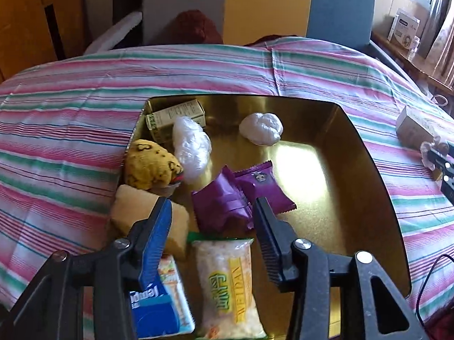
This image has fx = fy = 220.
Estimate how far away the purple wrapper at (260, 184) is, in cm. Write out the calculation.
Real size ≈ 5.3 cm
Edge pixels: (251, 167), (277, 214)
Size in the image = √((277 - 251)² + (214 - 167)²) = 54 px
Distance = focal length × real size / size in the image = 220 × 5.3 / 54 = 21.6 cm
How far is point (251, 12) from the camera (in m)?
0.794
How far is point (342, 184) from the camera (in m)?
0.244
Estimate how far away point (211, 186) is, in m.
0.191
